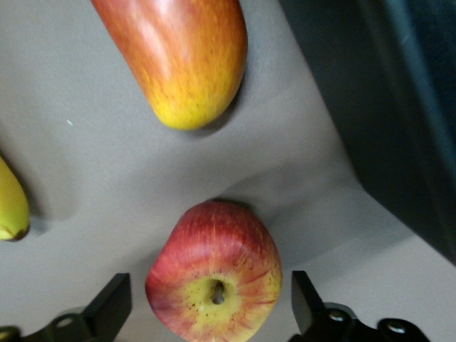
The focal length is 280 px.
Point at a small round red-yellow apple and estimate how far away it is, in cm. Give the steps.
Location: (214, 278)
Opposite edges: (165, 245), (273, 307)
Size in the image = sqrt((273 - 165)**2 + (307 - 245)**2) = 125 px
Real size ~ 6.1 cm
Distance = focal length * real size / size in the image = 280 * 6.1 / 125 = 13.7 cm
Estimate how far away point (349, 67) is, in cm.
10.9
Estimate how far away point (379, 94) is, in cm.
9.8
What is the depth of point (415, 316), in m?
0.201
